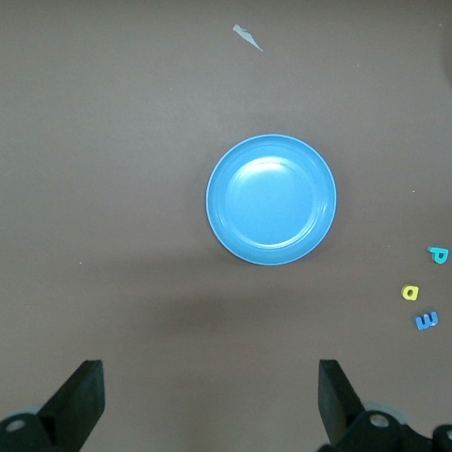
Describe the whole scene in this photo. A shiny blue plate lies on a plain grey-brown surface, with three small colourful letter-shaped pieces near the right edge. A small pale scrap or mark is near the top. Two black gripper fingers reach in from the bottom corners.
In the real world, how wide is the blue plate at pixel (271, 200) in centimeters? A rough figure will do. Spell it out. twenty centimetres
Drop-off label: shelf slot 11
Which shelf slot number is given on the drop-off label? The label gives shelf slot 11.
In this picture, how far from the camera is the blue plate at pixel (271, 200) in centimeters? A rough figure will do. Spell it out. fifty-seven centimetres
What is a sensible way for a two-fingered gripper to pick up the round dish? Pinch it by the rim
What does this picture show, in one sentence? It shows a robot gripper's view of a blue plate and a few small letter-shaped pieces on a grey-brown surface.
